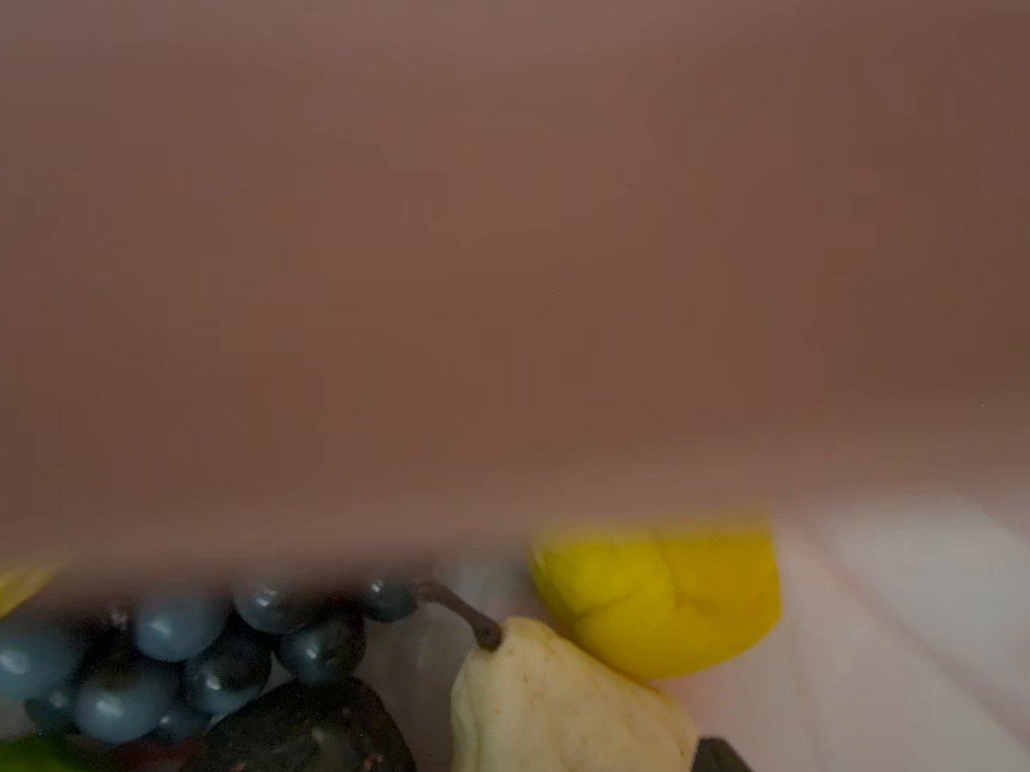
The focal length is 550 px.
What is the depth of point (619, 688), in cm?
11.8
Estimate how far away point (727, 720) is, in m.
0.173
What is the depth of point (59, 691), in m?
0.110
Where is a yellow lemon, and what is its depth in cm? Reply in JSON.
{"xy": [663, 603], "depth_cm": 12.6}
